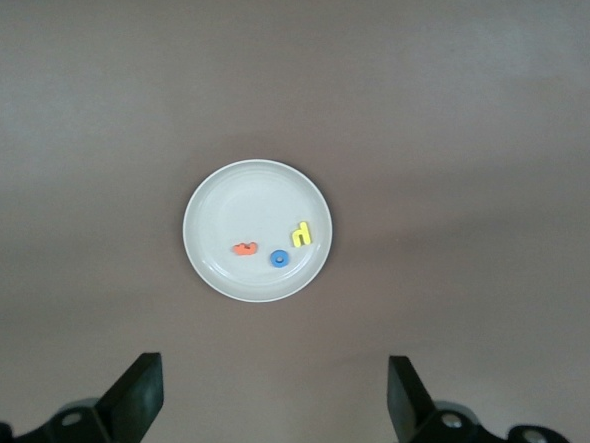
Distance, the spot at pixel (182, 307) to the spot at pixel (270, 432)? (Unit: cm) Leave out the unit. 25.7
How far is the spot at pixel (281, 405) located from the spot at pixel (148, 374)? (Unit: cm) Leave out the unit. 53.3
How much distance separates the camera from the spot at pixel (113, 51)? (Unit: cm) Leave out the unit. 47.9
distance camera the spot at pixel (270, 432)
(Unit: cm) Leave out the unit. 62.3
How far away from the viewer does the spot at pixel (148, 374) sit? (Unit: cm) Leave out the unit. 13.6
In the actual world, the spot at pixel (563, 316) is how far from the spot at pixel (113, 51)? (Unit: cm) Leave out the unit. 75.8
